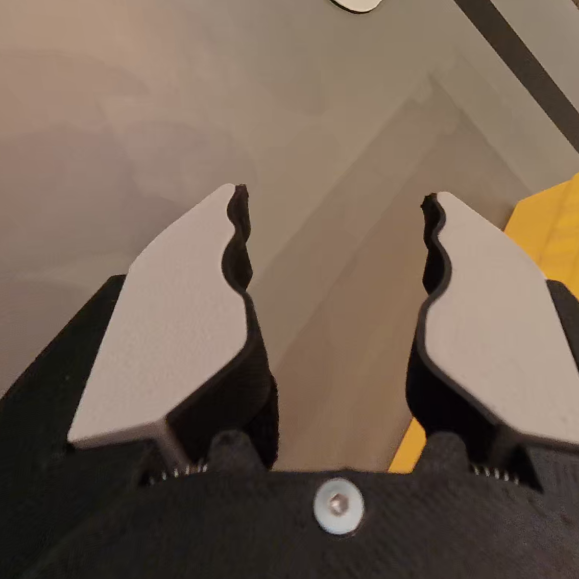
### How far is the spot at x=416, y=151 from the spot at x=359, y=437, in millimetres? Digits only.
190

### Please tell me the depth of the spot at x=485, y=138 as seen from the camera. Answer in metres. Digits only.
0.307

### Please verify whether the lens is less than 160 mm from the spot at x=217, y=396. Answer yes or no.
yes

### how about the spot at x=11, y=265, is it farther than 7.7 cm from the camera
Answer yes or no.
yes

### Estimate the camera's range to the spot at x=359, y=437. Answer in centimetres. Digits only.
23.9

